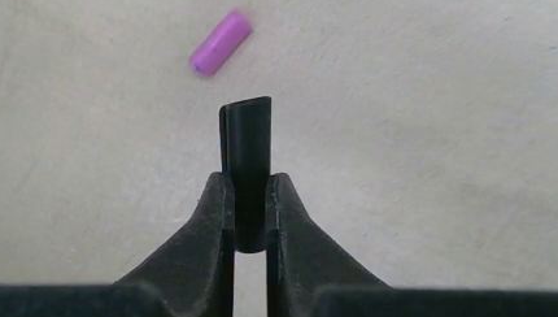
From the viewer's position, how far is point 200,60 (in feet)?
0.80

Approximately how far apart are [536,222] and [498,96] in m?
0.05

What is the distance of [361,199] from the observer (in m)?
0.24

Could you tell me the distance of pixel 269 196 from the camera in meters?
0.12

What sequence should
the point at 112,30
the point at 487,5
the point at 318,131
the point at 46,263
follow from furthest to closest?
the point at 46,263 > the point at 112,30 > the point at 318,131 > the point at 487,5

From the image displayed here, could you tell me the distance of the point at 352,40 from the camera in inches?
9.20

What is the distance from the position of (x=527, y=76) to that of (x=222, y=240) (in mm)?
166

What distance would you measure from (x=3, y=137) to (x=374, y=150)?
0.20 meters

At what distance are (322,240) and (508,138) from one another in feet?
0.49

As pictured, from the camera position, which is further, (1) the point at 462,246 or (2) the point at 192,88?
(2) the point at 192,88

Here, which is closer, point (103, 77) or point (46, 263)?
point (103, 77)

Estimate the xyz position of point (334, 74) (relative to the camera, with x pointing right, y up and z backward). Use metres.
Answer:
(0.023, 0.036, -0.238)

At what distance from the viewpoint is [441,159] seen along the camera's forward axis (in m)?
0.23

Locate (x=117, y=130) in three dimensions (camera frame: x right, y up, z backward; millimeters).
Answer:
(-79, 14, -272)

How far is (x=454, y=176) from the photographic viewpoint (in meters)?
0.23

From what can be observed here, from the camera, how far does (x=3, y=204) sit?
29.8 centimetres

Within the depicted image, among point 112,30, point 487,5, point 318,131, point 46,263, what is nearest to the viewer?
point 487,5

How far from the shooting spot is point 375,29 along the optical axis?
0.756 ft

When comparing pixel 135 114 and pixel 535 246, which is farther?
pixel 135 114

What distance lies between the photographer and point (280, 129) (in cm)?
24.8

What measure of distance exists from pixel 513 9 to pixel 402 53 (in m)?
0.04

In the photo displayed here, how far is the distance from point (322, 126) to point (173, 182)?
0.08m

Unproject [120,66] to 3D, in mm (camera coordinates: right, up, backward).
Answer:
(-77, 44, -266)
